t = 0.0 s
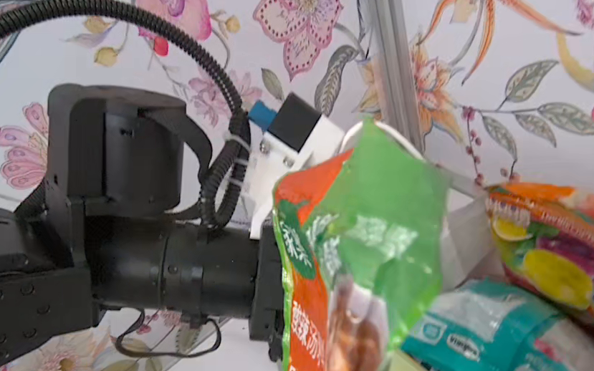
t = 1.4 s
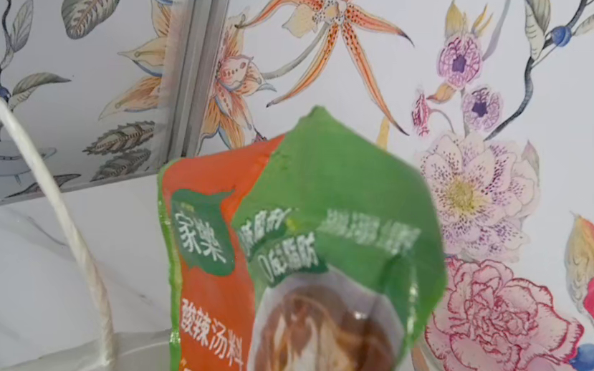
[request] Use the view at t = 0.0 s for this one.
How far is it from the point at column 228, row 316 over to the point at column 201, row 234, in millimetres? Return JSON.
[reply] {"estimate_mm": 52}
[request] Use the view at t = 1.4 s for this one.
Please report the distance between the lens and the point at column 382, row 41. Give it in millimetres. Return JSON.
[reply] {"estimate_mm": 442}
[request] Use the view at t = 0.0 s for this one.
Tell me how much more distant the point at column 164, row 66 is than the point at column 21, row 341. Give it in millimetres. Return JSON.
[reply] {"estimate_mm": 356}
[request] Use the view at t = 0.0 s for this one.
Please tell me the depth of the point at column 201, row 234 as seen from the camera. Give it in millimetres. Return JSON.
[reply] {"estimate_mm": 302}
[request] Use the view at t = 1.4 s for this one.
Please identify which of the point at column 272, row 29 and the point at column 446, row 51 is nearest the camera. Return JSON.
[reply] {"estimate": "point at column 446, row 51"}
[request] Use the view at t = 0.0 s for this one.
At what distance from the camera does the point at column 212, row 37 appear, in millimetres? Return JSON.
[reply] {"estimate_mm": 626}
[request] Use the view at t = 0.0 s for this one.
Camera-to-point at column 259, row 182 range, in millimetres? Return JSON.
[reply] {"estimate_mm": 325}
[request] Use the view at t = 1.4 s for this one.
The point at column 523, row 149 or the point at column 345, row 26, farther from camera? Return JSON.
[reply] {"estimate": "point at column 345, row 26"}
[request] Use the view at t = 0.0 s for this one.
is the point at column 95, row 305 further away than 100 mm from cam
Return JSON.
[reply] {"estimate": true}
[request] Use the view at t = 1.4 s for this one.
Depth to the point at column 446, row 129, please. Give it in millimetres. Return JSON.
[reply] {"estimate_mm": 410}
